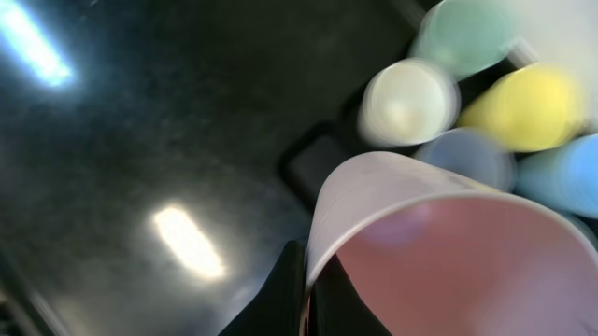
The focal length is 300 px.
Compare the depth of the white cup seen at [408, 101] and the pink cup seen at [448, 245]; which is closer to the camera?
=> The pink cup is in front.
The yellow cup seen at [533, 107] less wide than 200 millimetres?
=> yes
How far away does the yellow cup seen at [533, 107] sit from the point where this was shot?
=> The yellow cup seen at [533, 107] sits about 269 millimetres away.
